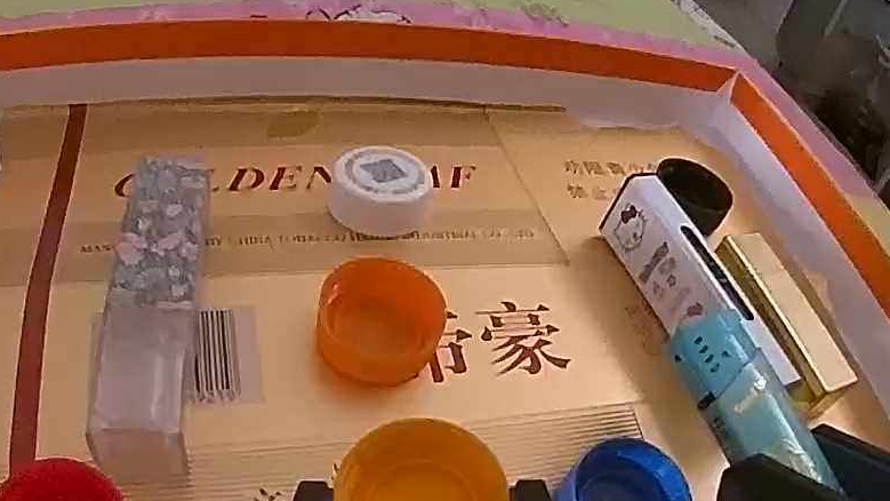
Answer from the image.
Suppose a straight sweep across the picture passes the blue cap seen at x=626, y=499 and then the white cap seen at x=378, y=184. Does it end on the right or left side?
left
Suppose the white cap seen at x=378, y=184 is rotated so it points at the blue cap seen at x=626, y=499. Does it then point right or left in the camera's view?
right
